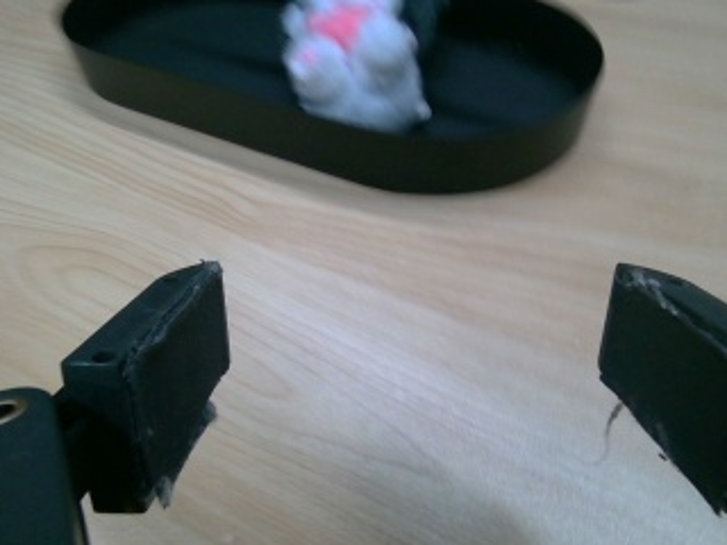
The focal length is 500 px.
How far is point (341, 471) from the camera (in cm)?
13.2
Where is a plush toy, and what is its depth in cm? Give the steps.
Location: (353, 48)
Endpoints: (287, 65), (416, 65)
Size in the image = 416 − 287 = 129 px
Actual size ≈ 5.1 cm
Distance = focal length × actual size / size in the image = 500 × 5.1 / 129 = 19.8 cm
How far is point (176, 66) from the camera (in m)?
0.278
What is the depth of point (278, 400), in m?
0.145
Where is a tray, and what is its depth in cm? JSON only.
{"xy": [178, 57], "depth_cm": 28.5}
